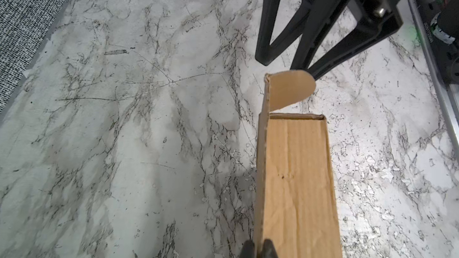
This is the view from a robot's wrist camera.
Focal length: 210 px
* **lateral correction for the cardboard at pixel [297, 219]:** Right
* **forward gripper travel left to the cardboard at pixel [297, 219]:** 0.024 m
